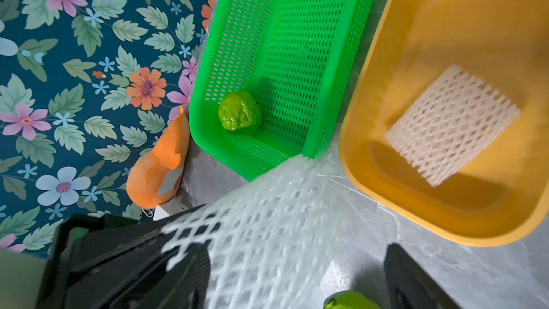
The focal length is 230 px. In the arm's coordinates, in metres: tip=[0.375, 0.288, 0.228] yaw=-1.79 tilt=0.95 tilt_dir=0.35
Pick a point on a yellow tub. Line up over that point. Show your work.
Yellow tub: at (495, 4)
Where the gripper would land: (406, 221)
Error right in the picture ~ 0.115 m
Error up in the picture ~ 0.205 m
Picture right, in the arm's axes = (cos(yaw), sin(yaw)) = (cos(-1.79), sin(-1.79)) = (-0.217, -0.976)
Picture up, in the arm's axes = (-sin(yaw), cos(yaw)) = (0.976, -0.217)
Move = error right * picture right + error up * picture up = 0.115 * (-0.217, -0.976) + 0.205 * (0.976, -0.217) = (0.175, -0.157) m
Goal = tip + move = (0.375, 0.288) + (0.175, -0.157) = (0.550, 0.131) m
Distance to move = sqrt(0.175**2 + (-0.157)**2) = 0.235 m
Lined up before moving (within 0.02 m)? 0.235 >= 0.02, so no
